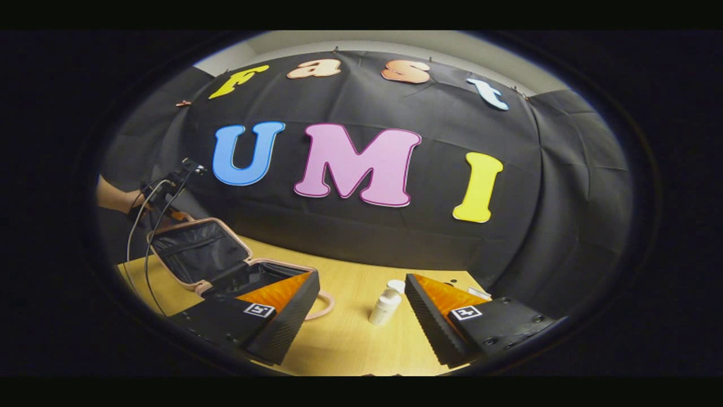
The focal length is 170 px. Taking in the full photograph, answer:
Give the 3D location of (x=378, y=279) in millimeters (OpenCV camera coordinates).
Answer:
(57, 250, 568)

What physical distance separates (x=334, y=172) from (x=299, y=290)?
0.465 metres

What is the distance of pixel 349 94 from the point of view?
428 mm

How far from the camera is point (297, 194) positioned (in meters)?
0.561

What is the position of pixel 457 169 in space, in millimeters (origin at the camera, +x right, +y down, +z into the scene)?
(316, -180, 480)

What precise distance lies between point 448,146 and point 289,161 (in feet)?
1.775

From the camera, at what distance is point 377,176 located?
50.7 centimetres

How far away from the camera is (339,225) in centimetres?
58.5

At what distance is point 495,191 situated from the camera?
48.6 centimetres

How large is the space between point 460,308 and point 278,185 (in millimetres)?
634

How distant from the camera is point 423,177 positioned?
0.499 meters

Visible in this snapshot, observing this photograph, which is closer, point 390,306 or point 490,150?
point 390,306

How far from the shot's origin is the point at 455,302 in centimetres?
8.2

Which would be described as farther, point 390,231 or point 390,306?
point 390,231

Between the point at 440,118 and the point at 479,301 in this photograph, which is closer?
the point at 479,301

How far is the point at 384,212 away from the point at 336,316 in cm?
38.5

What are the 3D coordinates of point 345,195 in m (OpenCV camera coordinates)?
(-0.052, -0.077, 0.540)

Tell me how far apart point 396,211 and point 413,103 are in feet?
1.431

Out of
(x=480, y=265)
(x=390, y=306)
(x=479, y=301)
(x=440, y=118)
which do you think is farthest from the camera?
(x=480, y=265)

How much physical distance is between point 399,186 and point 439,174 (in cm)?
14.0

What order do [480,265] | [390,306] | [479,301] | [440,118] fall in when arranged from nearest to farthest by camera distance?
[479,301] → [390,306] → [440,118] → [480,265]

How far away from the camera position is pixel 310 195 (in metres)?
0.553

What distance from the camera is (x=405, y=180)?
504mm
